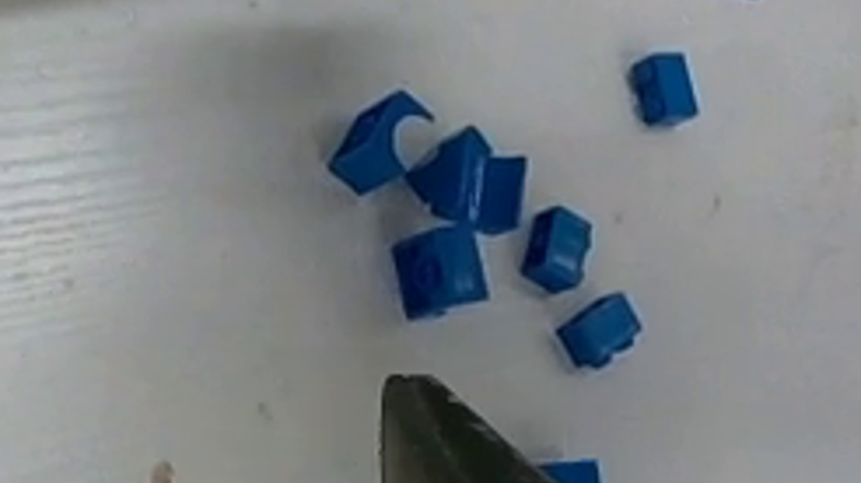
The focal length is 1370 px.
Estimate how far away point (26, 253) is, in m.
0.242
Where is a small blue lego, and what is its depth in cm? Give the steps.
Pixel: (435, 267)
Edge pixels: (397, 282), (482, 261)
Size in pixels = √((482 − 397)² + (282 − 261)²) = 88 px
Physical size ≈ 1.8 cm
Distance = focal length × physical size ÷ size in pixels = 1370 × 1.8 ÷ 88 = 28.0 cm
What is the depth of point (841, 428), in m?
0.329
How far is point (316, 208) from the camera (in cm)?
27.3
